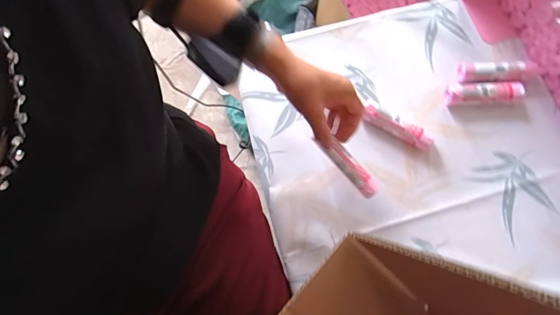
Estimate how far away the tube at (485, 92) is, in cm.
57.0
